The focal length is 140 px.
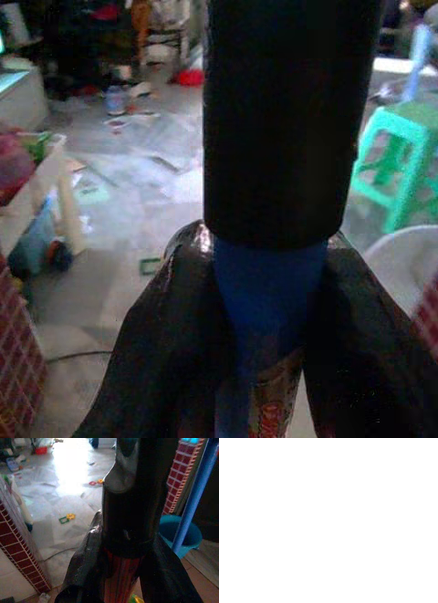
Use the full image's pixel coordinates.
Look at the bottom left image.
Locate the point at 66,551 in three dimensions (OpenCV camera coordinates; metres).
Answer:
(-0.302, 0.217, 0.958)

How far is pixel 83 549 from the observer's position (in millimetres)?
62

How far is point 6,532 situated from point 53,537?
60.4 cm

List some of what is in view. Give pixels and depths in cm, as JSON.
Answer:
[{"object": "red handle", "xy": [120, 582], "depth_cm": 7.7}]

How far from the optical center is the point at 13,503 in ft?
1.774

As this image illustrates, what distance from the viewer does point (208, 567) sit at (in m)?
0.908

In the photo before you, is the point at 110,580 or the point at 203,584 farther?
the point at 203,584

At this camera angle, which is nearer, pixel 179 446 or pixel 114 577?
pixel 114 577

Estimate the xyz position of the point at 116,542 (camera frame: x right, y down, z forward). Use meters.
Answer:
(0.002, 0.009, 0.060)

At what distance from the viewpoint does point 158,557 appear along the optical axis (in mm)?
61

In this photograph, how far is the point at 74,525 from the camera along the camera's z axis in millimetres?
1145

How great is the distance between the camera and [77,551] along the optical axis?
0.210 feet

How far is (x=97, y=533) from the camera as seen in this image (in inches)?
2.77

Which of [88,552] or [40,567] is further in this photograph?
[40,567]

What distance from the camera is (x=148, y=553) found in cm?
6.6

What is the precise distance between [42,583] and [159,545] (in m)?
0.795

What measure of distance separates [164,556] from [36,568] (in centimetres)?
68.6

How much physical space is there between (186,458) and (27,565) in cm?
94.2
